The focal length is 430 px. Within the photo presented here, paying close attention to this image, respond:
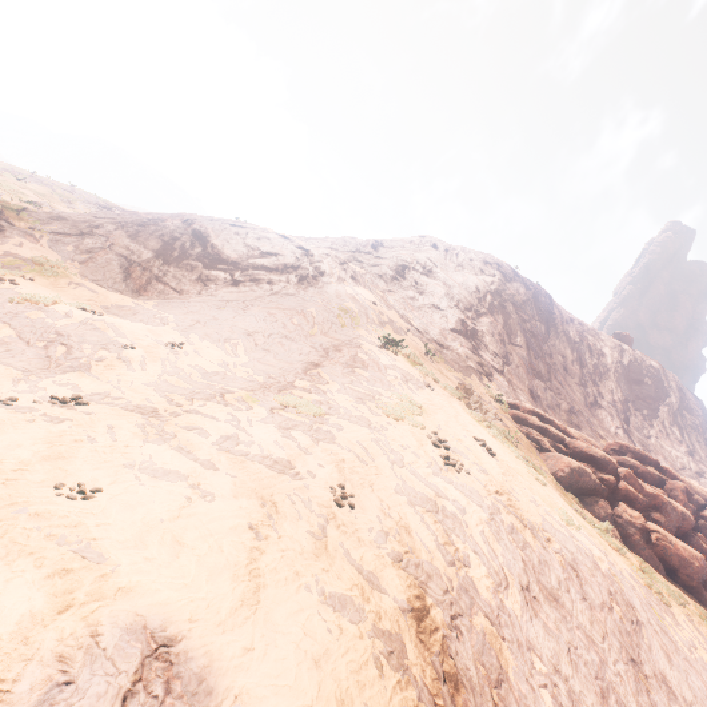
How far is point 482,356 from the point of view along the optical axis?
2782 centimetres

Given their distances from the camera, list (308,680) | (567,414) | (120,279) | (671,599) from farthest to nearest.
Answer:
1. (567,414)
2. (120,279)
3. (671,599)
4. (308,680)

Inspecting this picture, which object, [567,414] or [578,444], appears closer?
[578,444]

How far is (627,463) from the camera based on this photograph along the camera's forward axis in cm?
2345

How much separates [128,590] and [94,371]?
704cm

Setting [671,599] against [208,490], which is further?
[671,599]

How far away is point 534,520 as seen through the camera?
9.68m

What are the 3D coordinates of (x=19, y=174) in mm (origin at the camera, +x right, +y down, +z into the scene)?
(-27784, -15081, 36976)

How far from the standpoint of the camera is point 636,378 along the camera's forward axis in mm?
52842

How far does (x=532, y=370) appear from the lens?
33785 millimetres

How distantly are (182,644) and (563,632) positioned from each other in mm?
6644

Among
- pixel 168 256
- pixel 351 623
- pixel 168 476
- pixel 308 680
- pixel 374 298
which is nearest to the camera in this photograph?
pixel 308 680

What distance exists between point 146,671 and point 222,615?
812 mm

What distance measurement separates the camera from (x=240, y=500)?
6.14 metres

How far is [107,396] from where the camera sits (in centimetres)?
883

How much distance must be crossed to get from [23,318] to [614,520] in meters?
20.9

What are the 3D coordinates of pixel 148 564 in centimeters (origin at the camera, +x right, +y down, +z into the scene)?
(-208, 216, 460)

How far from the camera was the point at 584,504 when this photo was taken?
1680 cm

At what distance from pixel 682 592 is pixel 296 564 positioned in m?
17.3

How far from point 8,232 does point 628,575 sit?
26132 mm

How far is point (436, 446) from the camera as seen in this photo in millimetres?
10479

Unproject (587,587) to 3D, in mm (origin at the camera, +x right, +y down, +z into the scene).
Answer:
(4939, 4902, 8852)

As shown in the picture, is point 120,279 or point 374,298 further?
point 374,298
